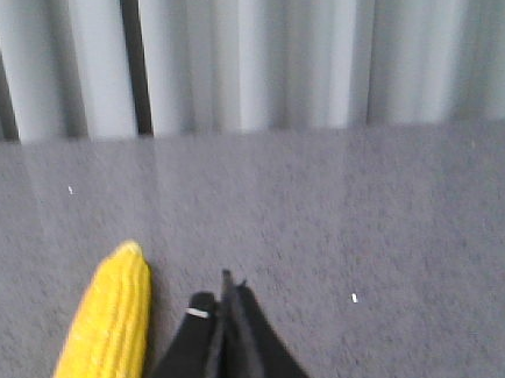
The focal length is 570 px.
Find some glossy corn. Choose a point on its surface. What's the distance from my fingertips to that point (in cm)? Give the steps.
Where the fingertips would meet: pixel (228, 334), depth ≈ 11.7 cm
Glossy corn: pixel (97, 376), depth ≈ 32.7 cm
Forward = object depth - fingertip depth = 32.7 - 11.7 = 21.0 cm
Right of the fingertips ≈ -6.9 cm
Down from the fingertips ≈ 8.1 cm
Distance = √(forward² + right² + down²) = √(21.0² + (-6.9)² + 8.1²) = 23.5 cm
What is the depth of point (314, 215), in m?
0.549
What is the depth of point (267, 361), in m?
0.085
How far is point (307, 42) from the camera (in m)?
0.711
